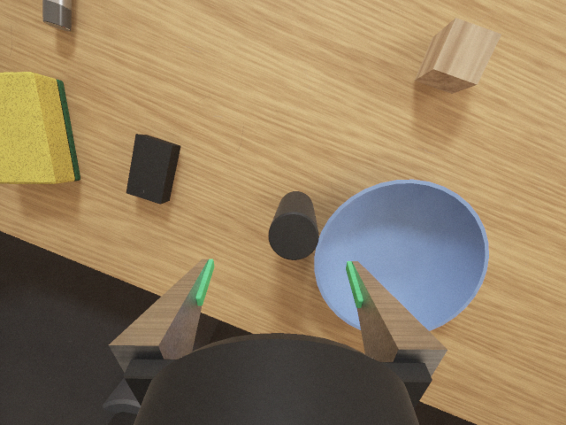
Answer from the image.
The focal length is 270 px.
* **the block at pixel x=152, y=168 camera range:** 238 millimetres
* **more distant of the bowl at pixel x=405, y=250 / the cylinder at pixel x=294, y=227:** the bowl
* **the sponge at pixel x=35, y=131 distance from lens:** 223 millimetres
